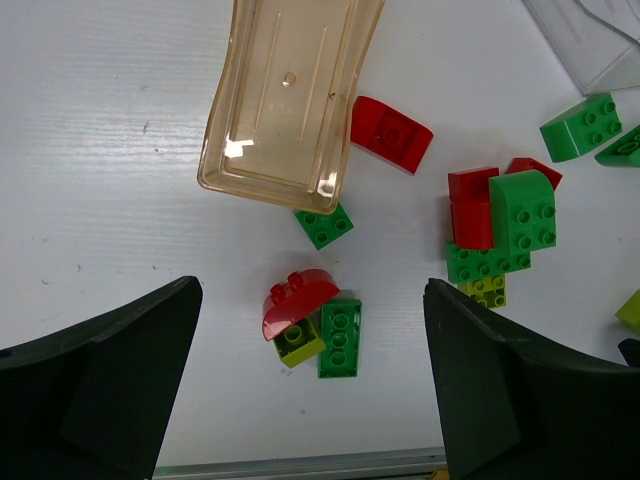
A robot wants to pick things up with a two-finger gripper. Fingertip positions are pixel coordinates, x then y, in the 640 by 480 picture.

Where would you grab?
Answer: [[469, 160], [523, 264]]

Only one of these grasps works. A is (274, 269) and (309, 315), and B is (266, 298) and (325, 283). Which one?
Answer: A

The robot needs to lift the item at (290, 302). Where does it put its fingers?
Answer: [[252, 335], [338, 259]]

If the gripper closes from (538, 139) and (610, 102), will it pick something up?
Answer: Yes

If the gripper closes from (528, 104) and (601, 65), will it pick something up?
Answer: No

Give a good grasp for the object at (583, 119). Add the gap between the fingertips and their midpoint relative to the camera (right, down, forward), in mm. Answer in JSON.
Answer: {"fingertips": [[556, 98], [583, 166]], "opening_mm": 60, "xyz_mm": [195, -86, 304]}

